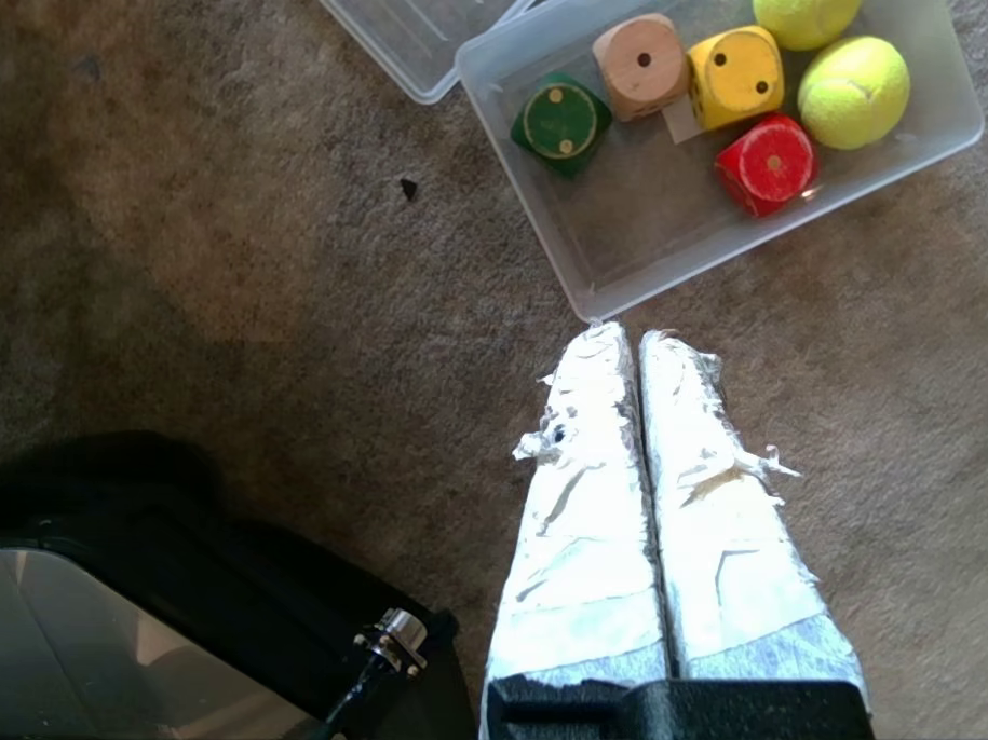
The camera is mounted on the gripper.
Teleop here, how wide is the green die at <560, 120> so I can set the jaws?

2.0 in

